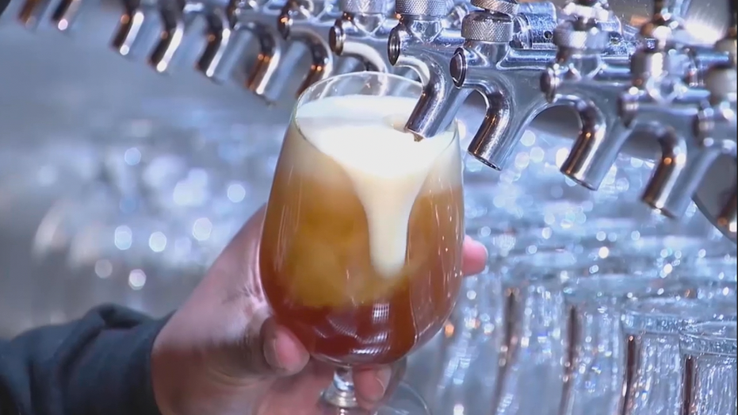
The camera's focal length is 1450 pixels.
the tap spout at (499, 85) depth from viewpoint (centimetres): 71
